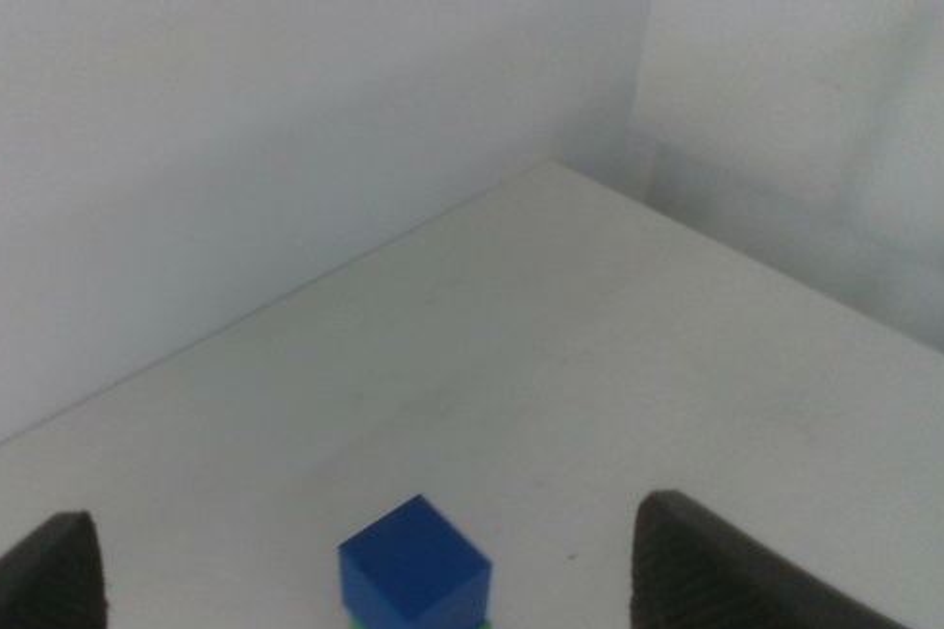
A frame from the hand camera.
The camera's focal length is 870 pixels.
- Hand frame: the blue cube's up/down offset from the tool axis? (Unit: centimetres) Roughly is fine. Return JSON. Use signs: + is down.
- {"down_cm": 16}
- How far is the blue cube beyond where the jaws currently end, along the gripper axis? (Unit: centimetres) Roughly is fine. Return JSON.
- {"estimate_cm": 22}
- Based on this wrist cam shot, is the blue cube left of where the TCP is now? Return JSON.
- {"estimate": false}
